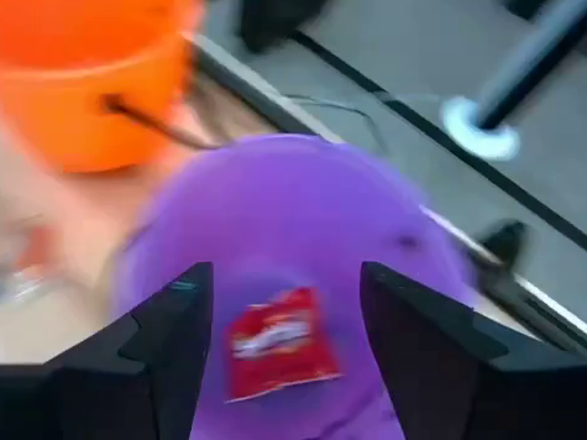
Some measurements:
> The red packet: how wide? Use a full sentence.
Edge to edge, the red packet spans 7.0 centimeters.
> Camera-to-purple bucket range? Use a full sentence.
The estimated depth of the purple bucket from the camera is 28.2 centimeters.
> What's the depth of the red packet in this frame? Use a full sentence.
Looking through the camera, the red packet is about 28.5 centimeters away.
